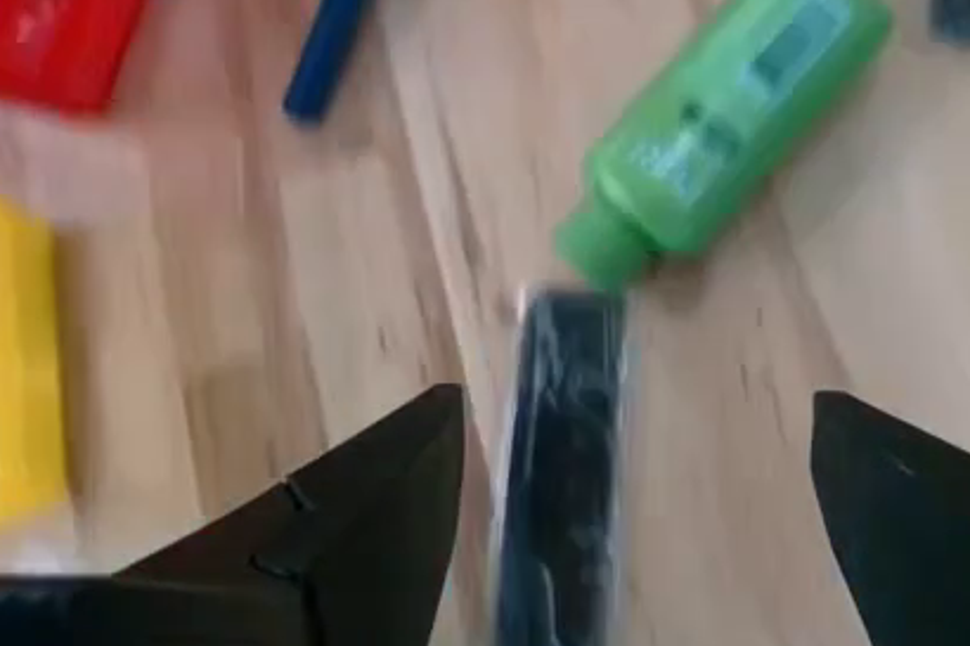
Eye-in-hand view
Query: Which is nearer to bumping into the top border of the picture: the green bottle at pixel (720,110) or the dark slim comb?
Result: the green bottle
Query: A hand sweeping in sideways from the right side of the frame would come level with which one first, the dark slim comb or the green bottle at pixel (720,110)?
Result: the green bottle
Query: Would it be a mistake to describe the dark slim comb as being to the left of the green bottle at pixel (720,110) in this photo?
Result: no
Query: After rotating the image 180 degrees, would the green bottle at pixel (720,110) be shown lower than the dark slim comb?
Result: yes
